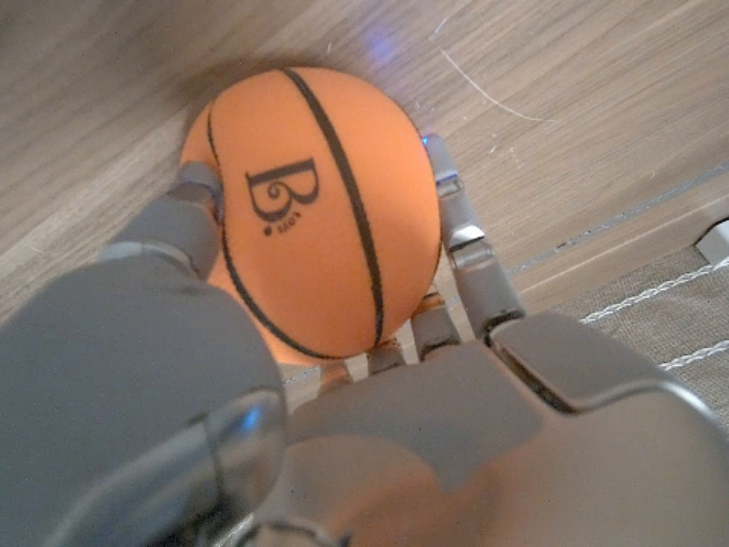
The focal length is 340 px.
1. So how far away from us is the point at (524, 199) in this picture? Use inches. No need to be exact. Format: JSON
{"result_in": 9}
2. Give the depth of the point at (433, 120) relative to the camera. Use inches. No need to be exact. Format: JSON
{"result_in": 6}
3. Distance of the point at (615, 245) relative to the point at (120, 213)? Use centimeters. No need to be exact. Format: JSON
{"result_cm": 39}
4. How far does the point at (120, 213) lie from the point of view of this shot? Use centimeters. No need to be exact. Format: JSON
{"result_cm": 16}
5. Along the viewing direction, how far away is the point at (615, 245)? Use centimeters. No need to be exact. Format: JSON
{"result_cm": 32}
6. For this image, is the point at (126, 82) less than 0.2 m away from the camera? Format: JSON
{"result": true}
